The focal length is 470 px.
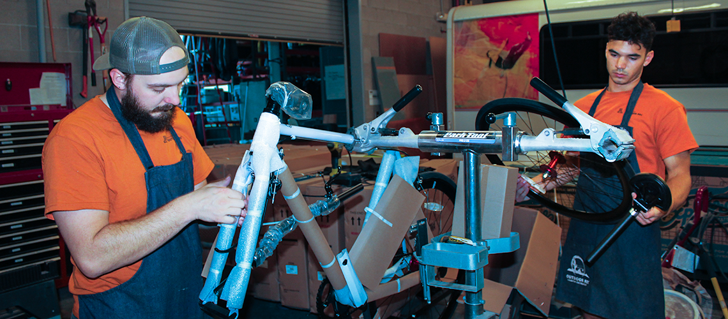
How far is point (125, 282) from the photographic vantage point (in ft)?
4.46

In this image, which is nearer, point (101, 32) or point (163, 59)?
point (163, 59)

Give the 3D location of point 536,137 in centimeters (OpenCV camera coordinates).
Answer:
(41, -5, 114)

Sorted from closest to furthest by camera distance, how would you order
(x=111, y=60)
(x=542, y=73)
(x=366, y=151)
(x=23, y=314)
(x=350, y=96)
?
(x=111, y=60) < (x=366, y=151) < (x=23, y=314) < (x=542, y=73) < (x=350, y=96)

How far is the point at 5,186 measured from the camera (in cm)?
292

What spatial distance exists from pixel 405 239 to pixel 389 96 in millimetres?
3955

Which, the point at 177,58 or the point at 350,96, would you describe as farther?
the point at 350,96

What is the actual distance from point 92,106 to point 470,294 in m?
1.20

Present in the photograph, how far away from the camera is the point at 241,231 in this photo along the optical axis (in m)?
1.26

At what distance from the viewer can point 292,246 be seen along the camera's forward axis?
311 cm

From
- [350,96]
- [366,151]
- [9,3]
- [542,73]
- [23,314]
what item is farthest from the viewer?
[350,96]

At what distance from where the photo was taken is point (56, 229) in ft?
10.2

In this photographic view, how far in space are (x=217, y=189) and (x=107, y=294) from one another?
45 cm

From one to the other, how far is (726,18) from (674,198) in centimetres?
289

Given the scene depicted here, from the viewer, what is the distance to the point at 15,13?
10.2 ft

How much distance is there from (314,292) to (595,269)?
68.2 inches

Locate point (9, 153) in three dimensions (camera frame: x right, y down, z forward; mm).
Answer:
(-2204, -38, 2945)

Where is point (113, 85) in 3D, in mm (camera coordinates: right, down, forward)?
(-730, -217, 1385)

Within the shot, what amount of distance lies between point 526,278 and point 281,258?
1540mm

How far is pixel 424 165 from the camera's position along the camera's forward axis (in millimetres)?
3262

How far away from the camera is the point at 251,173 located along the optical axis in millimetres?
1337

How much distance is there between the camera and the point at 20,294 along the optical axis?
8.14ft

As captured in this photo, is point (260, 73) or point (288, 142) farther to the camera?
point (260, 73)
